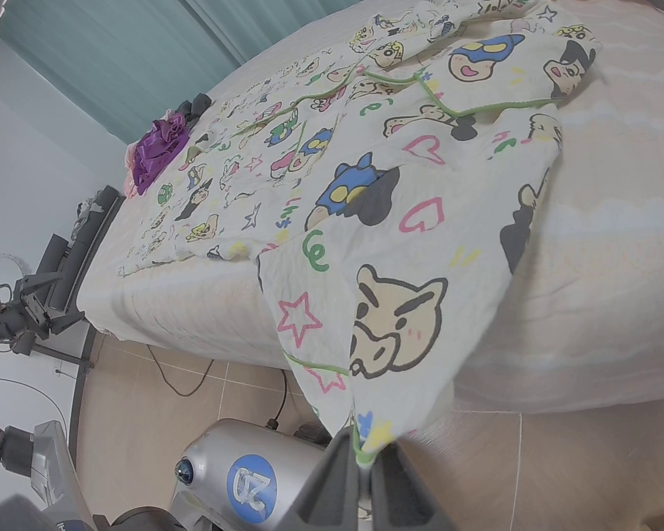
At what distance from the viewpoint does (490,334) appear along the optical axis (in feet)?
0.342

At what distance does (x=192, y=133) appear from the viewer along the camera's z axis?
0.643 metres

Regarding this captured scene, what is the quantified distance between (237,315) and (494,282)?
6.85 inches

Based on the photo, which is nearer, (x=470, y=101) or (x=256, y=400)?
(x=470, y=101)

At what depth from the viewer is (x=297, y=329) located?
0.380 ft

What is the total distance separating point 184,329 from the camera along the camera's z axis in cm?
26.8

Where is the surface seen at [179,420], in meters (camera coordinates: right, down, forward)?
(-0.588, 0.556, 0.753)

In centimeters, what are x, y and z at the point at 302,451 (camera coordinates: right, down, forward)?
(-4.5, 24.5, 27.9)

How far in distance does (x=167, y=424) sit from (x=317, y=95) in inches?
45.48

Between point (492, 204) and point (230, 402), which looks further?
point (230, 402)

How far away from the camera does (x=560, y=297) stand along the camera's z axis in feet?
0.265

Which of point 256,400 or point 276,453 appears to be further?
point 256,400

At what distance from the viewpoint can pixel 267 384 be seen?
2.114 feet

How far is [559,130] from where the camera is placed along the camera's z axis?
96 mm

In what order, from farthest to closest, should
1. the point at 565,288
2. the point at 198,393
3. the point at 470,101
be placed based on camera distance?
the point at 198,393 > the point at 470,101 > the point at 565,288

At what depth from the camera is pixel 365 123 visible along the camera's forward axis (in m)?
0.150

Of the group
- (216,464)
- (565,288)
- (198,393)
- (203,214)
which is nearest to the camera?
(565,288)

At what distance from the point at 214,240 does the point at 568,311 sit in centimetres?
24.3

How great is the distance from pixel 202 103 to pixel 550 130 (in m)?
0.988

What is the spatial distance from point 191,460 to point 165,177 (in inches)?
23.32

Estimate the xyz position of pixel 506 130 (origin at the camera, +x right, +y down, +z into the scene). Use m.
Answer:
(0.090, -0.075, 0.108)

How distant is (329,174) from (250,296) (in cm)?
9.6

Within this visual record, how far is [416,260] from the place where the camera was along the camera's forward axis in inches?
3.42
